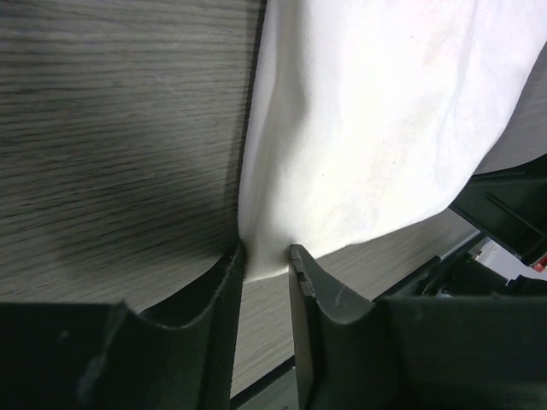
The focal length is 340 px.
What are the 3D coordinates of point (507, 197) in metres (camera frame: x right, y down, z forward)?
(0.176, -0.007, 0.251)

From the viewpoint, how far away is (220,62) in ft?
0.332

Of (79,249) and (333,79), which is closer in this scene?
(79,249)

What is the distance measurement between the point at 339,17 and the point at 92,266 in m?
0.115

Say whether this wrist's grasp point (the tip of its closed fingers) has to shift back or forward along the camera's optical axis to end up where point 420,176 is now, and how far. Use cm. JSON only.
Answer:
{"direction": "forward", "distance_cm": 5.8}

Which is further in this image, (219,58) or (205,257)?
(205,257)

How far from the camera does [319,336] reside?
0.064 meters

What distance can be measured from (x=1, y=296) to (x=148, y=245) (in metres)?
0.043

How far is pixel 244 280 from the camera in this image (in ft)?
0.518

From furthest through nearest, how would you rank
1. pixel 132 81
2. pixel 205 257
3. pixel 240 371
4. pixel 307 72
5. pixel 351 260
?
pixel 351 260 > pixel 240 371 > pixel 205 257 > pixel 307 72 > pixel 132 81

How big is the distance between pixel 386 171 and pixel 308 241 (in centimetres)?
5.8

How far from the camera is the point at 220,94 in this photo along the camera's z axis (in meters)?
0.107

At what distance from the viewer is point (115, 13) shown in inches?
3.06

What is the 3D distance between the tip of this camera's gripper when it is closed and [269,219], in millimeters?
16

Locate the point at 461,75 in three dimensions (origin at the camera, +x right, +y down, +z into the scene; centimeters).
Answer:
(10.0, -7.0, 17.8)

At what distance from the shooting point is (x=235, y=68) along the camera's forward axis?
10.5 cm

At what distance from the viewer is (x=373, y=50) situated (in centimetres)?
13.1

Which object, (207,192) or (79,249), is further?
(207,192)

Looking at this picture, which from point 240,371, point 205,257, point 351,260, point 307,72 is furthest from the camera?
point 351,260

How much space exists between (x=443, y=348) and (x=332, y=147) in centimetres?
11.6

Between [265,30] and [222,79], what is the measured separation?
0.020 meters

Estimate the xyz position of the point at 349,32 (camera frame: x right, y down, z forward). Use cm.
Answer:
(2.6, -6.1, 11.7)

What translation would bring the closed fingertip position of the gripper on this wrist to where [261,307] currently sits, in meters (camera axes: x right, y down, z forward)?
(-0.004, 0.040, 0.044)

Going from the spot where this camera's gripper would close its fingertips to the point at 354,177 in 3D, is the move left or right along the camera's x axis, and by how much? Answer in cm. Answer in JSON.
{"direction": "right", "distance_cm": 4.2}

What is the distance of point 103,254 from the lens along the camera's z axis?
0.356ft

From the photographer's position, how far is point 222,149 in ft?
0.388

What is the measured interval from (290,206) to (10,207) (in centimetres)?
9.3
